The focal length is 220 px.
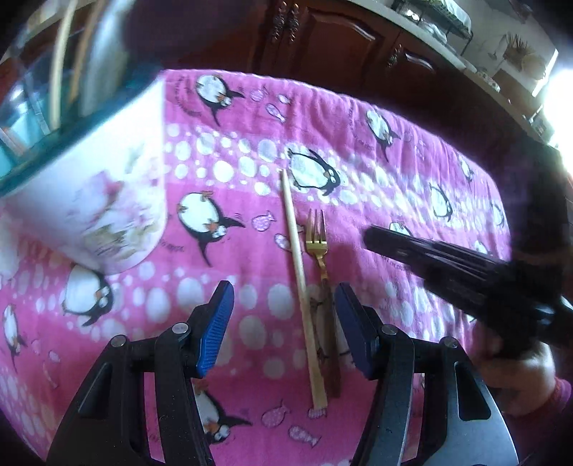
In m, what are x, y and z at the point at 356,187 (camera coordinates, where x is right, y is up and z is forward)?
(0.074, 0.047, 0.213)

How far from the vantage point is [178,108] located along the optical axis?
0.584 ft

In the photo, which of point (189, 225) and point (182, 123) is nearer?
point (189, 225)

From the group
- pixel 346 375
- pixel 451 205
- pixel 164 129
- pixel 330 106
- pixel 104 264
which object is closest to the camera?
pixel 104 264

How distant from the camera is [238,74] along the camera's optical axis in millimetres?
187

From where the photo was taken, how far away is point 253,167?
0.192 metres

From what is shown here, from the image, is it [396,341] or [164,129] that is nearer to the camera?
[396,341]

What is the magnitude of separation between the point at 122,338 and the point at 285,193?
0.158m

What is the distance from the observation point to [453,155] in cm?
25.0

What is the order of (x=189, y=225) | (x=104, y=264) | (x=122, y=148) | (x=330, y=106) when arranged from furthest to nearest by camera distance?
(x=330, y=106) → (x=189, y=225) → (x=104, y=264) → (x=122, y=148)

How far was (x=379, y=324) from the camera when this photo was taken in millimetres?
81

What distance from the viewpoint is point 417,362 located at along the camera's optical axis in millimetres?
61

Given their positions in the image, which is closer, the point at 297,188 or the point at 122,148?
the point at 122,148

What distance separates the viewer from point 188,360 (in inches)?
2.53

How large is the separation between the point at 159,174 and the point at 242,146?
0.348 feet

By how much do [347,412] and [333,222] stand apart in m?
0.152

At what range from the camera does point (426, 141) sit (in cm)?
23.6

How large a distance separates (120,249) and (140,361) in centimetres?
7.0

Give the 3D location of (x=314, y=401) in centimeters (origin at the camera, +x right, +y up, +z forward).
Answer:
(2.0, -10.6, 11.0)

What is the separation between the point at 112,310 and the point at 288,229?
143 millimetres

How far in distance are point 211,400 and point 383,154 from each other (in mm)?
280

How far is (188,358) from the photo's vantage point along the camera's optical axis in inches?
2.56

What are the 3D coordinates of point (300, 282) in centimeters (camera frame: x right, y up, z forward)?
(1.2, -3.3, 15.1)
